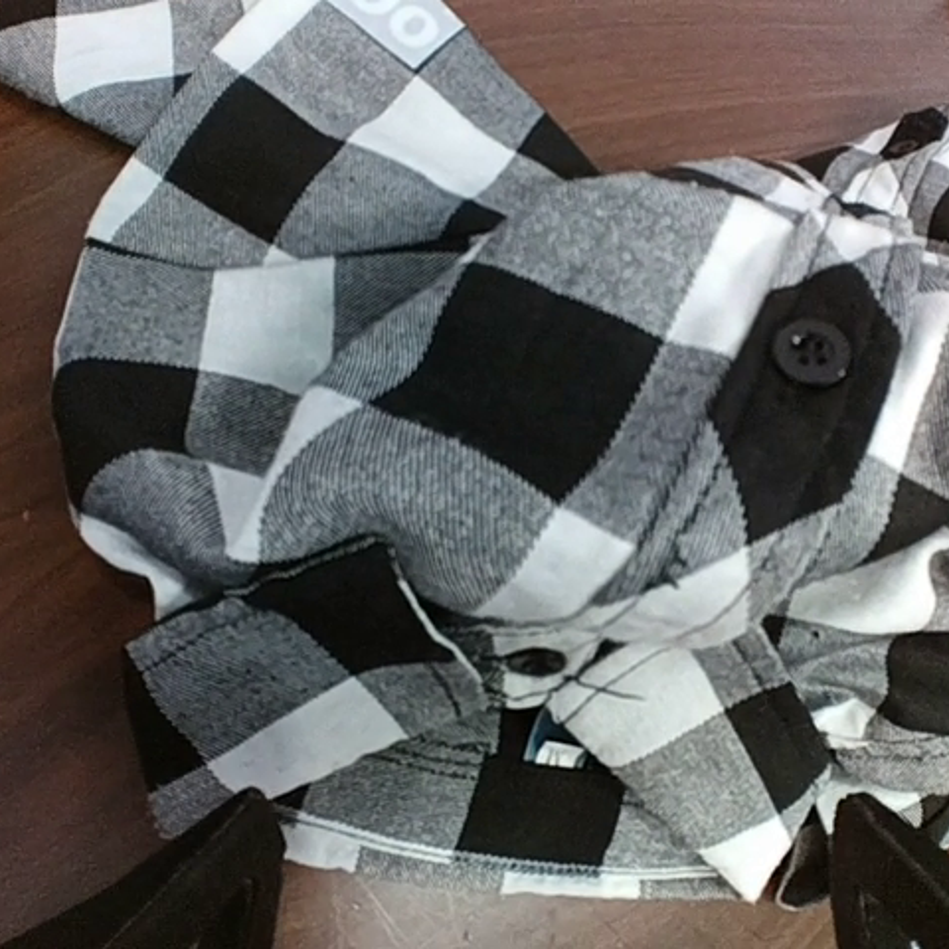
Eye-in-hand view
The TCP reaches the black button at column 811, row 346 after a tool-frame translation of 4.0 centimetres right, 6.7 centimetres up and 3.7 centimetres forward.
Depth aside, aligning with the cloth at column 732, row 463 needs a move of 2.5 centimetres right and 5.2 centimetres up.
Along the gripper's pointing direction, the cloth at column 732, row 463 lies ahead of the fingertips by 2.5 centimetres.
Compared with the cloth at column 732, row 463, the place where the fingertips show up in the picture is lower.
